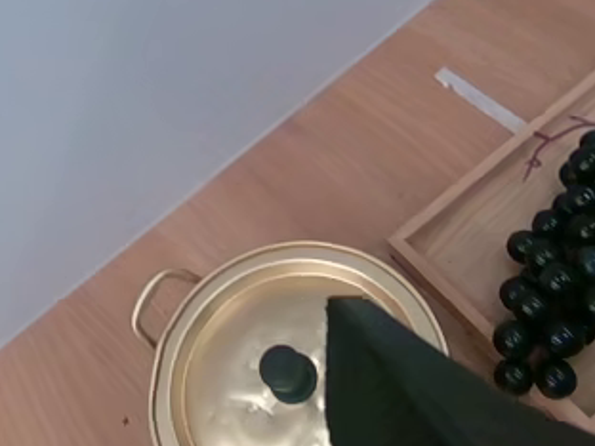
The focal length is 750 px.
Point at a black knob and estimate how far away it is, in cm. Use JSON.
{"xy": [287, 370], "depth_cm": 38.5}
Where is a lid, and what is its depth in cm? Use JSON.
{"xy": [241, 431], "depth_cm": 40.5}
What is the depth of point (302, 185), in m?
0.562
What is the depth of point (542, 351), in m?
0.399
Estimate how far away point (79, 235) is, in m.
0.555
